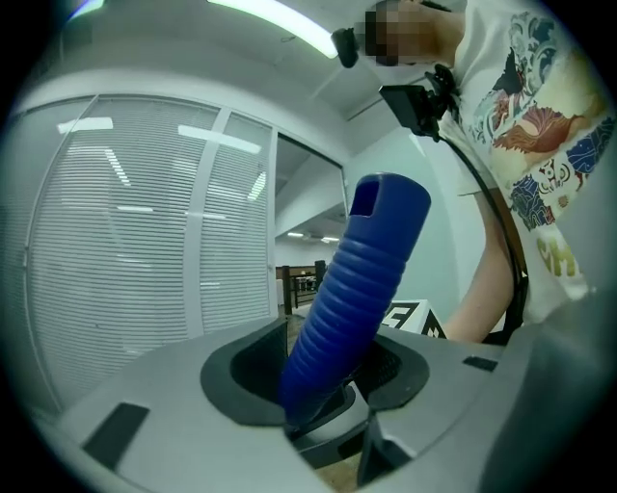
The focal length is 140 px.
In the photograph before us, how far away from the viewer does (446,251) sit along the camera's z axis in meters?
0.806

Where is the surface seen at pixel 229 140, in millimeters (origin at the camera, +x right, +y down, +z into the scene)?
(-618, -791, 845)

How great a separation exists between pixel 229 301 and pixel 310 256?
4108mm

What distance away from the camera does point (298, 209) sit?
3.402 m

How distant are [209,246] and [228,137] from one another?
82.4 centimetres

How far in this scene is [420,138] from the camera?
88.8cm

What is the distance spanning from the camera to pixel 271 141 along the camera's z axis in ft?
3.515

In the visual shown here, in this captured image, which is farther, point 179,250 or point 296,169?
point 296,169

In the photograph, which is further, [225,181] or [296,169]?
[296,169]

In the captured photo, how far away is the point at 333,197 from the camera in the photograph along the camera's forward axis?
2.550 meters

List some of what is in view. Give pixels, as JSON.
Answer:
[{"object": "ribbed grip", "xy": [357, 290]}]

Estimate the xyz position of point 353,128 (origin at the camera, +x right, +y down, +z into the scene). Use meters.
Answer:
(0.712, -2.114, 2.125)

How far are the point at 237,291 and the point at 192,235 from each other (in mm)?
404

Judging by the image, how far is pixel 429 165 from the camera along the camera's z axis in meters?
0.873

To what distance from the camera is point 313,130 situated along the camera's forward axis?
1.458m

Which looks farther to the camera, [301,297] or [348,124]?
[301,297]

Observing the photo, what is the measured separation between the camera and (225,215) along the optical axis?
78.9cm

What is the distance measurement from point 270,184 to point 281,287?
3615 mm
